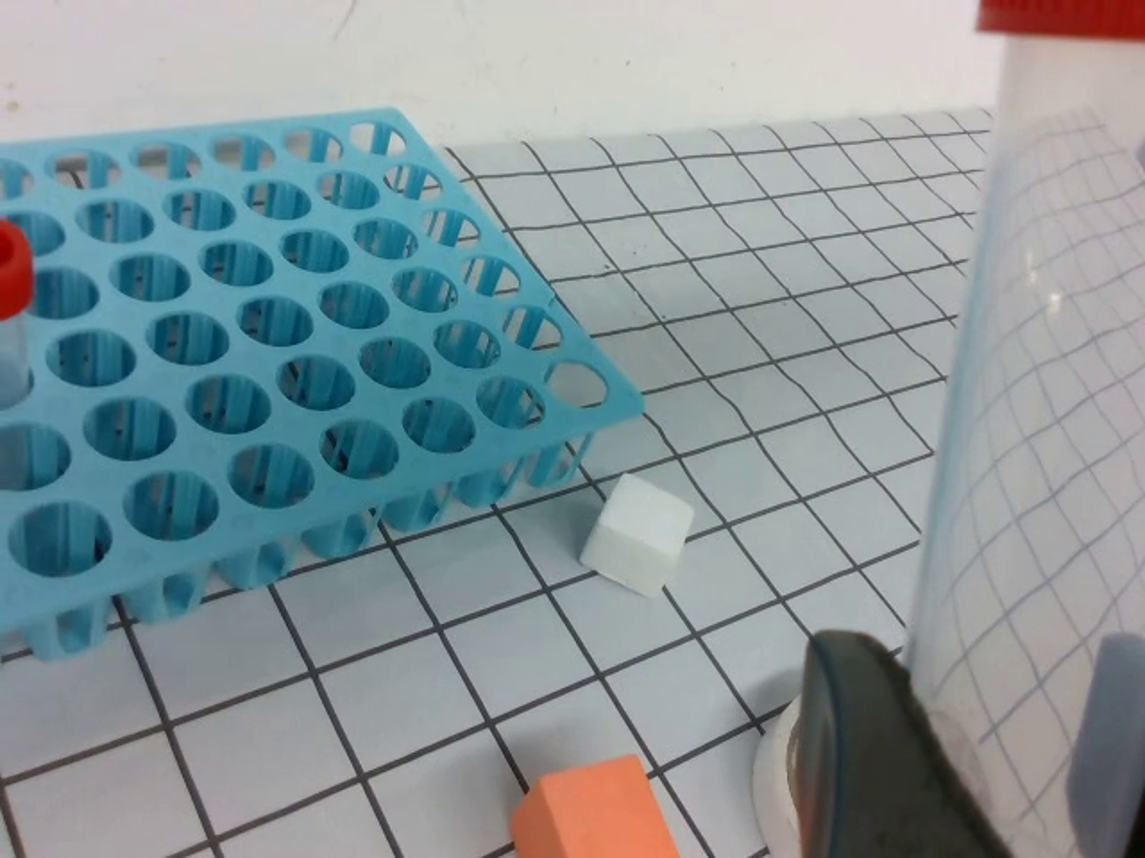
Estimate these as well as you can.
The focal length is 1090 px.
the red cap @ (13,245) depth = 12.3 inches
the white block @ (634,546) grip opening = 1.4 inches
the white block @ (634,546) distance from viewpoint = 16.8 inches
